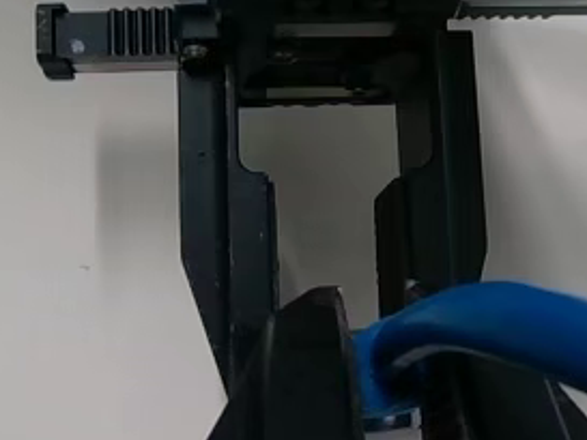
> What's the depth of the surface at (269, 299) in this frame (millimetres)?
126 mm
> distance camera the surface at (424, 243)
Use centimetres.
12.8 cm
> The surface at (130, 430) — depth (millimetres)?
145 mm
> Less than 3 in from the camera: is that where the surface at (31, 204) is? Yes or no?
No
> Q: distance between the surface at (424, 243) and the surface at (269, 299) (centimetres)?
2.5 cm
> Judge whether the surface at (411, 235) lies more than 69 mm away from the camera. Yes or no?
Yes
